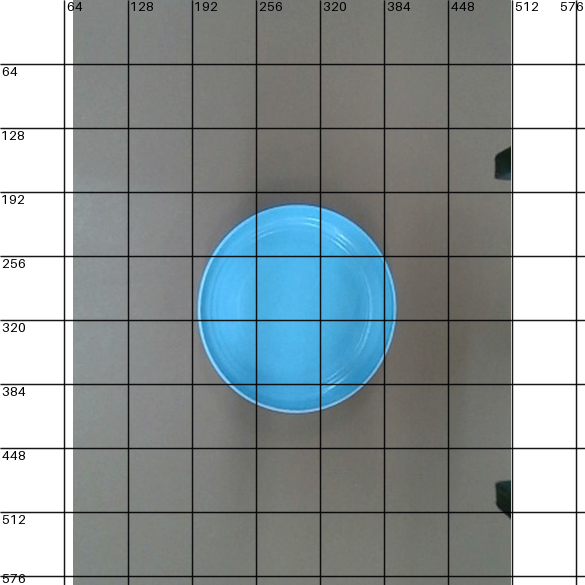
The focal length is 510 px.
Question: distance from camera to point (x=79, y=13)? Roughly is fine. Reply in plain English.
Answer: The depth is 458 mm.

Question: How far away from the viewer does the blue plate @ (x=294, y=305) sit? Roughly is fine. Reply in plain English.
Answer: Close to 502 mm.

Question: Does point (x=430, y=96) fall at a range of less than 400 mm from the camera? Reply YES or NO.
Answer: NO

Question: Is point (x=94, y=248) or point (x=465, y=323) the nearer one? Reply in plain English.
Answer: Looks like point (x=94, y=248).

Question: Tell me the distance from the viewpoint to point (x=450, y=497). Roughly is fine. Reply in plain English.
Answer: About 553 mm from the camera.

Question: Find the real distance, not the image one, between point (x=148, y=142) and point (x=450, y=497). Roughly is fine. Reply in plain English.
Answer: Around 484 mm.

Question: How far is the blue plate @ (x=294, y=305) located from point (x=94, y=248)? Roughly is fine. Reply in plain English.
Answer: Just about 190 mm.

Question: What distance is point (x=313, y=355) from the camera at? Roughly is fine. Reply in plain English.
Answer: I'd say 504 mm.

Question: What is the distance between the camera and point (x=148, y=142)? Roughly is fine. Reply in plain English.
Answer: Approximately 472 mm.

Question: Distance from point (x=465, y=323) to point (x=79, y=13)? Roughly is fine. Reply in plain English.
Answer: I'd say 487 mm.

